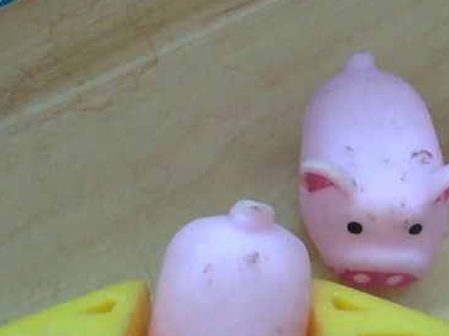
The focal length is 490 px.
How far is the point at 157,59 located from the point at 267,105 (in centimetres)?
3.9

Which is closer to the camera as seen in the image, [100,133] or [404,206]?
[404,206]

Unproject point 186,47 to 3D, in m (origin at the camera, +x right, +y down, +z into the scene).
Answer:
(-0.012, -0.038, 0.150)

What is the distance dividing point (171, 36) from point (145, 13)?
0.57 inches

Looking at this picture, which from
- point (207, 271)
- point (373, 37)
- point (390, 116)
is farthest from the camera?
point (373, 37)

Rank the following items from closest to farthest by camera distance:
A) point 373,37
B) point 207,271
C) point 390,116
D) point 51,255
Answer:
1. point 207,271
2. point 390,116
3. point 51,255
4. point 373,37

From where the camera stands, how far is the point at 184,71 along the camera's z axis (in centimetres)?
14.5

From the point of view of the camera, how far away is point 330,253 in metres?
0.102

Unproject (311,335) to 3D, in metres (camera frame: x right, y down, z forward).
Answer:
(0.014, 0.027, 0.082)

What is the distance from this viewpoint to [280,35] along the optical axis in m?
0.148

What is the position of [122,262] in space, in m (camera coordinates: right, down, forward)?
(-0.024, 0.023, 0.119)

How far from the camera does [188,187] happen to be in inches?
5.00

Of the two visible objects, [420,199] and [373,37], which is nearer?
[420,199]

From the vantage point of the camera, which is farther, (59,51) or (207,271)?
(59,51)

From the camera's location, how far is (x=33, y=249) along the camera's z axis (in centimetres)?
12.3

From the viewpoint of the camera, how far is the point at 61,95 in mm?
146

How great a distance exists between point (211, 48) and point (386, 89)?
0.201ft

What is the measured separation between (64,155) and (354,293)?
0.087 m

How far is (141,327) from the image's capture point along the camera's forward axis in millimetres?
86

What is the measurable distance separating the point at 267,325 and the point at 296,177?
5.4 cm

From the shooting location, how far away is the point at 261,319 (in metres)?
0.076

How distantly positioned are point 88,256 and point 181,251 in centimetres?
4.8

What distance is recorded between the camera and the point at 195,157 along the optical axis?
131 millimetres
